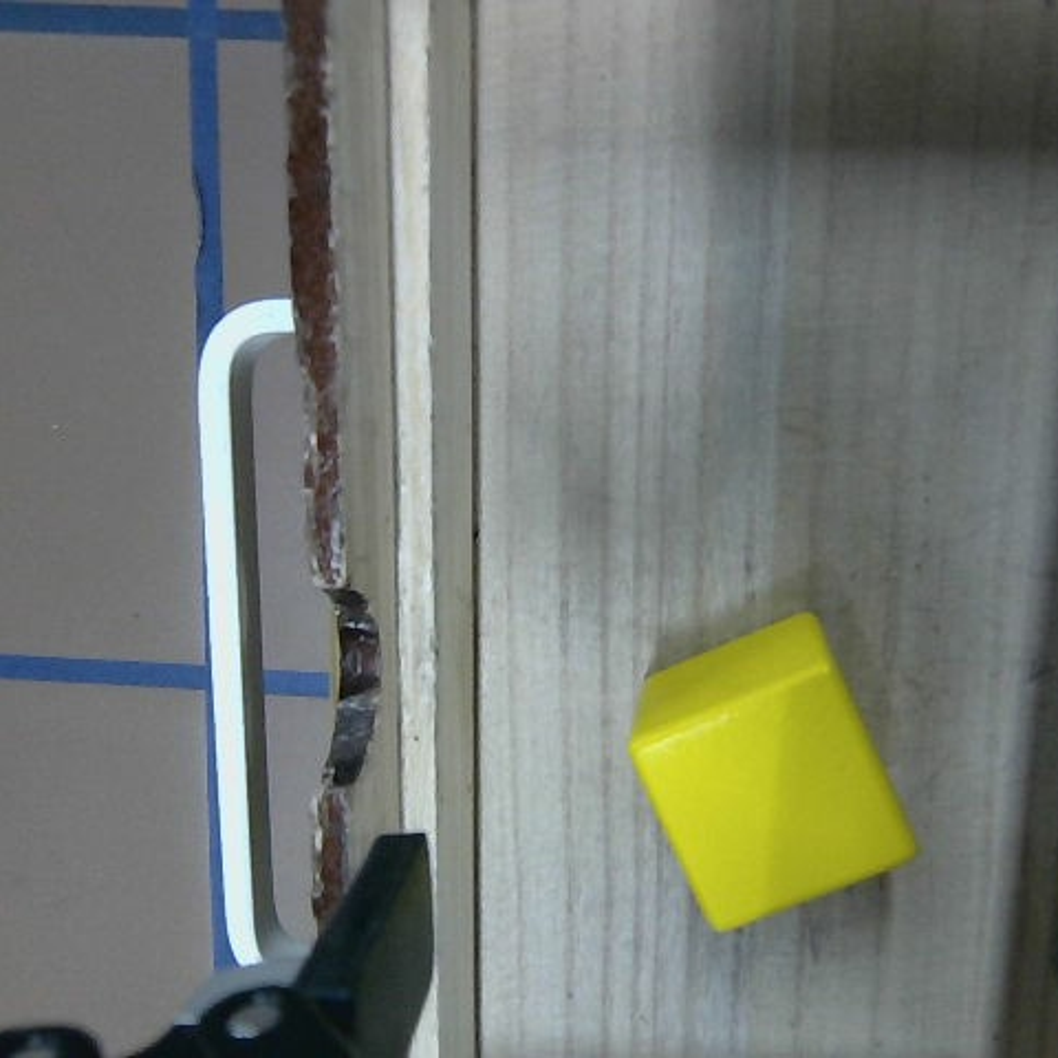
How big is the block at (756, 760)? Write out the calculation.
Actual size: about 5.9 cm
Opposite edges: (709, 654), (817, 895)
Size in the image = sqrt((817 - 709)^2 + (895 - 654)^2) = 264 px
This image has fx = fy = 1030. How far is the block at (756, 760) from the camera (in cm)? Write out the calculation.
Depth = focal length * actual size / size in the image = 1030 * 5.9 / 264 = 23.0 cm
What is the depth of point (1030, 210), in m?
0.237
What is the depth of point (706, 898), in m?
0.215
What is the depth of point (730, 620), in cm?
25.7
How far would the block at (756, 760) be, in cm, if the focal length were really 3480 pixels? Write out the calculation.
Depth = focal length * actual size / size in the image = 3480 * 5.9 / 264 = 77.8 cm
